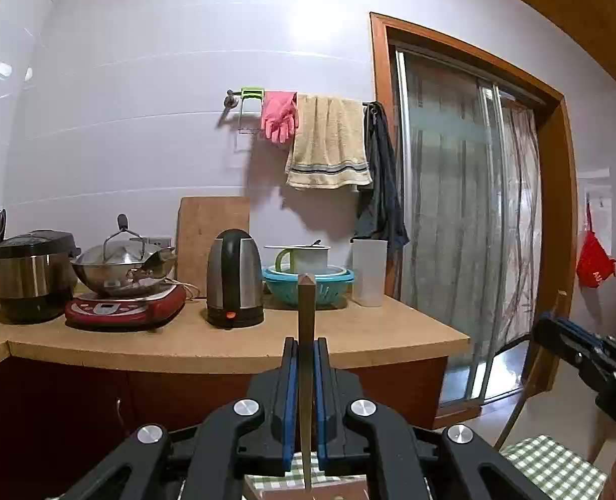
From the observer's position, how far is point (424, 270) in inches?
61.02

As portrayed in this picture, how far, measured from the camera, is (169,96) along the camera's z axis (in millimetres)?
1024

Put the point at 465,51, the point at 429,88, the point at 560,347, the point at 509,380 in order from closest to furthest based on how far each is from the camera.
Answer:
the point at 560,347, the point at 465,51, the point at 429,88, the point at 509,380

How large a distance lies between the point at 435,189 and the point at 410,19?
94.5cm

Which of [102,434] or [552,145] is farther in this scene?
[552,145]

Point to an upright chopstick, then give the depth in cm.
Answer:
[306, 328], 10.9 cm

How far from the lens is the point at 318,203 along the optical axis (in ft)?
3.804

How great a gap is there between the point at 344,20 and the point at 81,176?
1.321 meters

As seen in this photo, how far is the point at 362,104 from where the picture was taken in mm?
1104

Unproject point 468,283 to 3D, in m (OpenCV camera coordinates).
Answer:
(0.916, 0.177, 1.598)

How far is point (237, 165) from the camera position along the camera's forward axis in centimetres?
109.6

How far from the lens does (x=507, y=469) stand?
44 millimetres

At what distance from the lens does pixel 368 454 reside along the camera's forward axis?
6.1cm

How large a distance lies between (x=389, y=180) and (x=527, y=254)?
138.9 cm

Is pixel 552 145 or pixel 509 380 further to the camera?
pixel 509 380

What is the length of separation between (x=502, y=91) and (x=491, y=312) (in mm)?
1415

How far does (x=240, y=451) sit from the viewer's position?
61 mm

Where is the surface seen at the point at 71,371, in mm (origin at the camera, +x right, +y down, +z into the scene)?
(-525, 258, 495)

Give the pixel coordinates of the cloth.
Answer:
[551,474]
